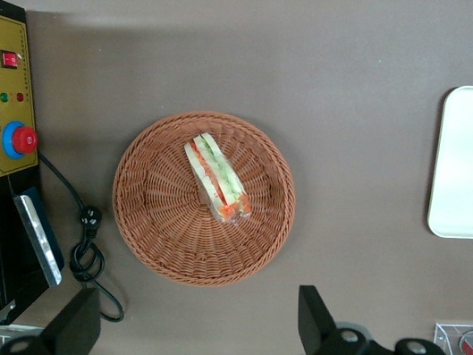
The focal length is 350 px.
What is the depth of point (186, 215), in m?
0.60
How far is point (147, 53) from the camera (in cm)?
57.7
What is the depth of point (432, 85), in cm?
58.0
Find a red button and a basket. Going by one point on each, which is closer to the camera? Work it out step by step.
Red button: at (25, 139), depth: about 53.3 cm
Basket: at (172, 232), depth: about 60.1 cm
Comparison: 53.3 < 60.1
Closer: red button
